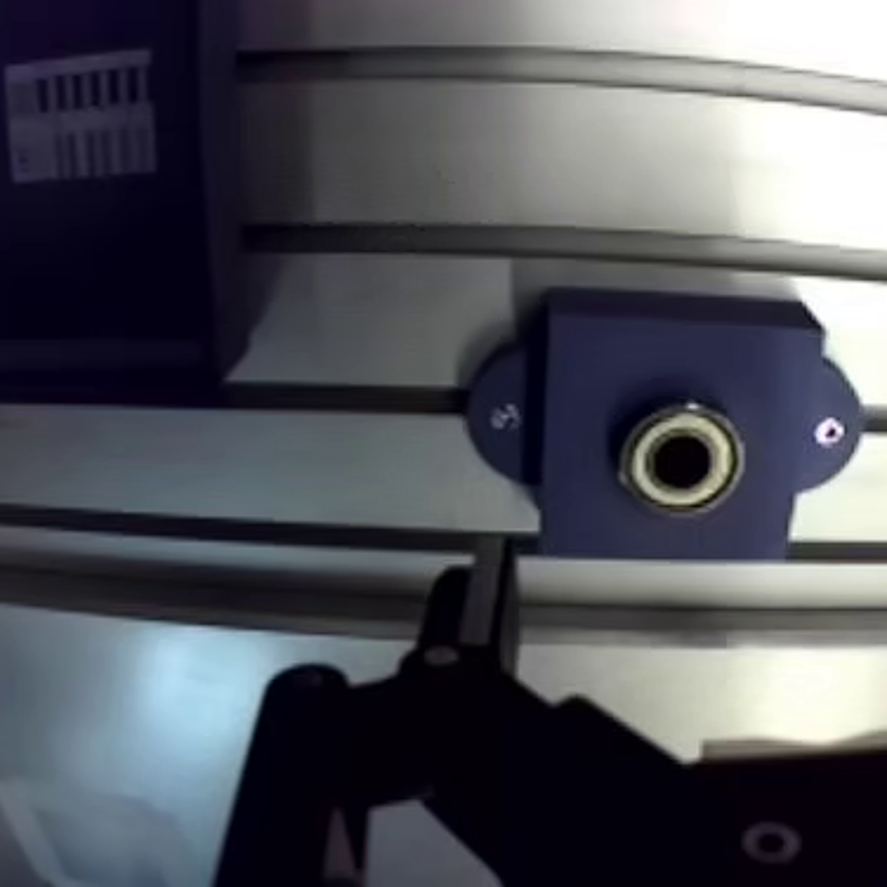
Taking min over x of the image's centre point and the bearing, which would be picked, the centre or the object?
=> the centre
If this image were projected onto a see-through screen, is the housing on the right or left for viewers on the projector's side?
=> right
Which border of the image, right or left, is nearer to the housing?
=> right
